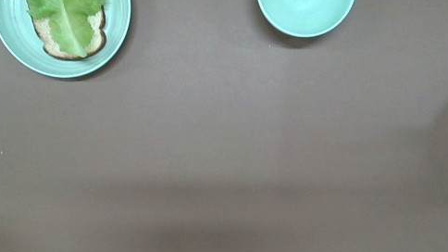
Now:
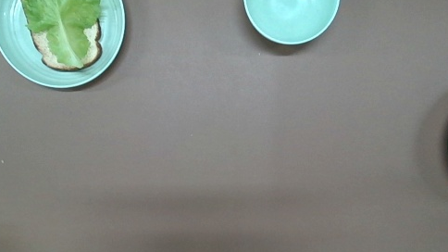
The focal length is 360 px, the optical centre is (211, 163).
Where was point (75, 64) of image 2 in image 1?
[78, 53]
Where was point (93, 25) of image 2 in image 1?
[98, 12]
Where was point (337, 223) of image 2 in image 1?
[345, 223]
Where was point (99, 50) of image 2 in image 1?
[103, 39]
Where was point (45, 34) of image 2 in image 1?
[47, 21]
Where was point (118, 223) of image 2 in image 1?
[120, 218]
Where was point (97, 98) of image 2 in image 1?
[100, 89]
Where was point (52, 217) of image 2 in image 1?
[52, 210]
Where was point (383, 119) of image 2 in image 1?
[396, 116]
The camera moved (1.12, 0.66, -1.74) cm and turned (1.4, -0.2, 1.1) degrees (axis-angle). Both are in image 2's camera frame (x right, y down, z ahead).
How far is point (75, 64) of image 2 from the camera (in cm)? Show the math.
Same point in image 1: (78, 53)
Lens distortion: small
Corrected for the turn = (78, 53) rotated by (-1.4, 0.2, -1.1) degrees = (78, 65)
Disparity in x = 78 - 75 = 3 px, too small to triangulate
Depth ≈ 50.4 cm
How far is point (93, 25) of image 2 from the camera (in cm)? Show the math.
Same point in image 1: (98, 12)
Lens distortion: small
Corrected for the turn = (98, 12) rotated by (-1.4, 0.2, -1.1) degrees = (98, 25)
Disparity in x = 98 - 93 = 5 px, too small to triangulate
Depth ≈ 53.9 cm
